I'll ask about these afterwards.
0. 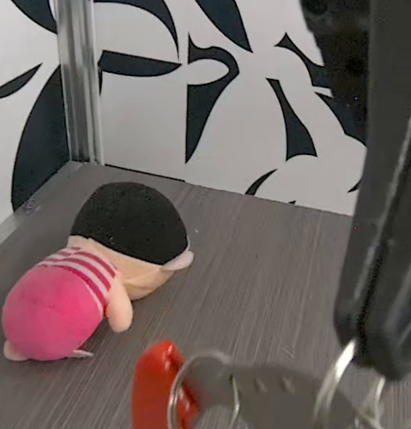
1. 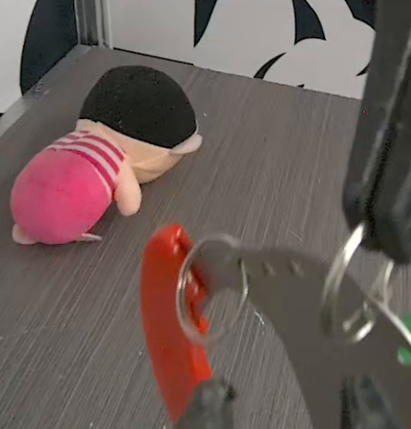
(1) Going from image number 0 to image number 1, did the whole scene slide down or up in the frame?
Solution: up
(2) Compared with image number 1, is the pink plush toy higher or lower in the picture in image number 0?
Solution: lower
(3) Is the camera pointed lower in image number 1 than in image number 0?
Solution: yes
